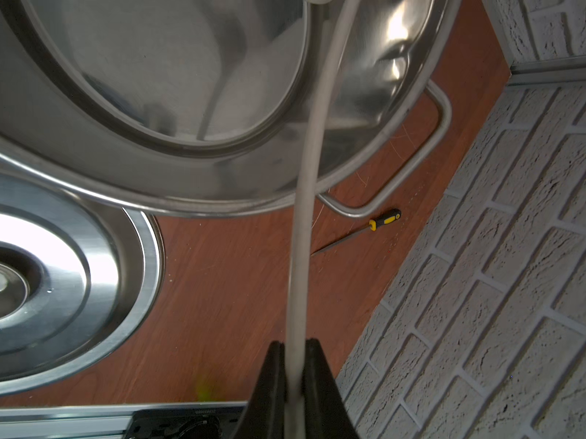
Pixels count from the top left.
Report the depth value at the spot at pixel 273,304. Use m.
0.380 meters
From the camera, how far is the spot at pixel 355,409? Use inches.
20.6 inches
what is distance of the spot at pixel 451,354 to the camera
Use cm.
41.7 centimeters
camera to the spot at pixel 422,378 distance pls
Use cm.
44.1 centimeters
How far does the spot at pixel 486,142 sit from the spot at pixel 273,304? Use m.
0.506 meters
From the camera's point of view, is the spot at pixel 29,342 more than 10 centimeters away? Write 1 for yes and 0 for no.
1
